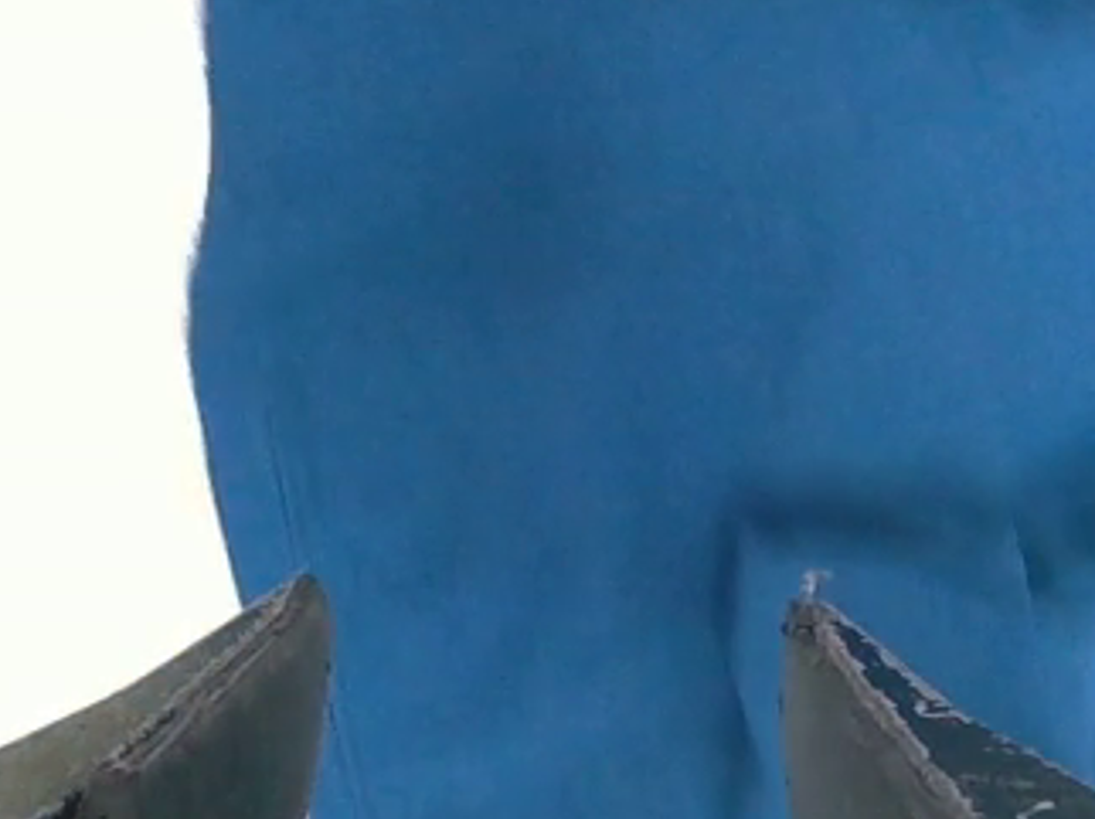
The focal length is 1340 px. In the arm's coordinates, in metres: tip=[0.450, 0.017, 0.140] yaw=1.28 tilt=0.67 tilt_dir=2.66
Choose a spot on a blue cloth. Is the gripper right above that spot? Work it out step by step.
Blue cloth: pixel (756, 185)
Spot straight below the gripper: (485, 417)
Offset right in the picture ≈ 0.054 m
Offset up in the picture ≈ 0.046 m
Picture right, in the arm's axes = (cos(yaw), sin(yaw)) = (cos(1.28), sin(1.28)) = (0.287, 0.958)
Picture up, in the arm's axes = (-sin(yaw), cos(yaw)) = (-0.958, 0.287)
Move = offset right × picture right + offset up × picture up = 0.054 × (0.287, 0.958) + 0.046 × (-0.958, 0.287) = (-0.029, 0.065) m
Target = tip + move = (0.450, 0.017) + (-0.029, 0.065) = (0.421, 0.082) m
Distance to move = √((-0.029)² + 0.065²) = 0.071 m
Lined up (within 0.02 m)? 0.071 ≥ 0.02, so no
